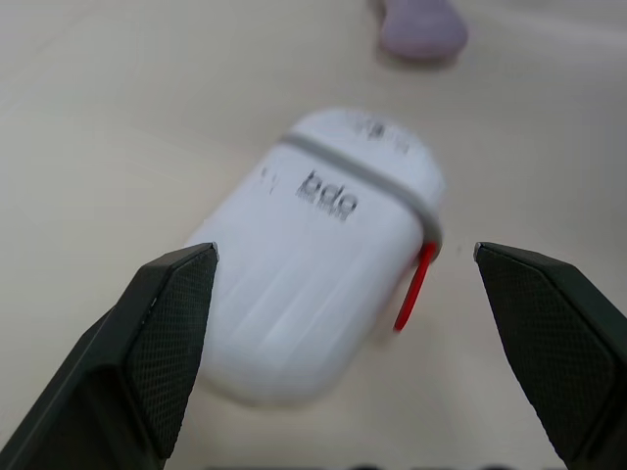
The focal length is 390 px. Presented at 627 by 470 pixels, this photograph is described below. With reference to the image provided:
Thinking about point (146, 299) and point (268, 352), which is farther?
point (268, 352)

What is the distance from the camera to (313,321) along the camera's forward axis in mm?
95

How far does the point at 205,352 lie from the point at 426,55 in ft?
0.626

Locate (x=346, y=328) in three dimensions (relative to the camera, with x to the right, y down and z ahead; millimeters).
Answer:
(8, 25, 98)

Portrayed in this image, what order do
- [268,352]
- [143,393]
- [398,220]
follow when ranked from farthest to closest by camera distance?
[398,220] > [268,352] > [143,393]

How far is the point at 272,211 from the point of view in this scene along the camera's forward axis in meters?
0.119

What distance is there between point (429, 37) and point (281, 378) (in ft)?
0.633

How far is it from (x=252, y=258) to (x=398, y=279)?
0.145 ft

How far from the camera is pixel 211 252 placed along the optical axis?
103mm

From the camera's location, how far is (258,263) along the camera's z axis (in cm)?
10.6

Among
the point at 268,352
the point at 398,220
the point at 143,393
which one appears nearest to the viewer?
the point at 143,393

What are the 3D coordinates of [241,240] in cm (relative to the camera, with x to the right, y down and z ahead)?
(-2.1, 0.2, 11.3)

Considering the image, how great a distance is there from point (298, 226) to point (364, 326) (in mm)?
35

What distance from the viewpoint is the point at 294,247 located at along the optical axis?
0.358 feet

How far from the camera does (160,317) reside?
0.223 feet

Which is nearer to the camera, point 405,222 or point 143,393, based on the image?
point 143,393

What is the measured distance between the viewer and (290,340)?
9.2cm

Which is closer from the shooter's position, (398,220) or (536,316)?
(536,316)

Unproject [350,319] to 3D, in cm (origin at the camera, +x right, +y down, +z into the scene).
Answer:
(0.9, 2.3, 9.9)

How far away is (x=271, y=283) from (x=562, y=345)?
0.066m

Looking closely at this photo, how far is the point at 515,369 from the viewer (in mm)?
83

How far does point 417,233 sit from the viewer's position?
0.123m

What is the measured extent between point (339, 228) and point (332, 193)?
0.046 feet
